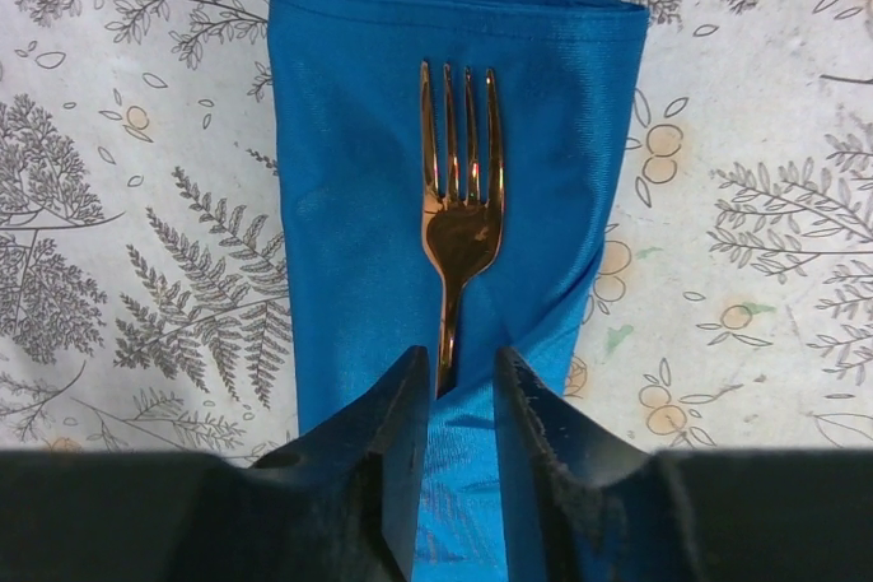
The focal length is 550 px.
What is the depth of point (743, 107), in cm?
14.5
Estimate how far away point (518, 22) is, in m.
0.133
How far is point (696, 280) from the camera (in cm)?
16.5
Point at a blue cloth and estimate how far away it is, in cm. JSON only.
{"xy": [355, 33], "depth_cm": 14.1}
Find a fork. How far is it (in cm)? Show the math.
Pixel: (463, 215)
Opposite edges: (423, 229), (502, 229)
Size in the image = 502 - 423 = 79 px
Real size ≈ 2.3 cm
Distance = focal length × real size / size in the image = 550 × 2.3 / 79 = 16.0 cm
